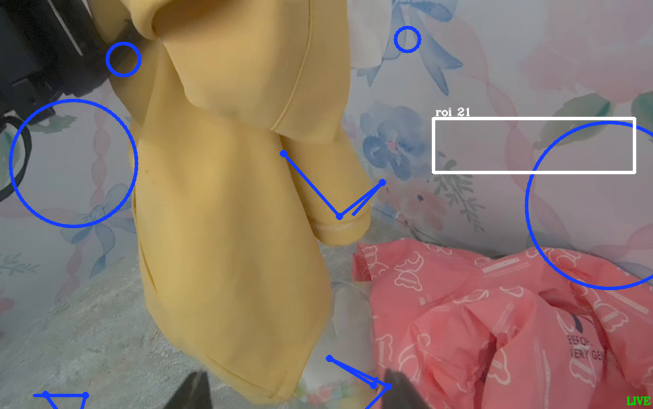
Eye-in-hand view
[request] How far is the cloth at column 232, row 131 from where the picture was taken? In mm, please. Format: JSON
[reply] {"result_mm": 207}
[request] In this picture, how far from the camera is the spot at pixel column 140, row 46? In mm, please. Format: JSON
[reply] {"result_mm": 189}
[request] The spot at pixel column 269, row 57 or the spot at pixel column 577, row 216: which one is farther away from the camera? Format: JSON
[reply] {"result": "spot at pixel column 577, row 216"}
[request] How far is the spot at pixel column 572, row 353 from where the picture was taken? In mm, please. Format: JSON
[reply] {"result_mm": 345}
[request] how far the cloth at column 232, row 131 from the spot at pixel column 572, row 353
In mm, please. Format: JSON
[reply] {"result_mm": 345}
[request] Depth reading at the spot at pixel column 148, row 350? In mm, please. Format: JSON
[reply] {"result_mm": 551}
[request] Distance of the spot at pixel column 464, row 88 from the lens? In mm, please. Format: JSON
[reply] {"result_mm": 491}
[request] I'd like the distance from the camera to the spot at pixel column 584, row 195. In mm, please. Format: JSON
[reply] {"result_mm": 468}
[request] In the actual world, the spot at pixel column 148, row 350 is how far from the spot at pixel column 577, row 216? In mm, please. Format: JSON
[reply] {"result_mm": 633}
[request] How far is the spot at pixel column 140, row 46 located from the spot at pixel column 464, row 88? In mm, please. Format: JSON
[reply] {"result_mm": 420}
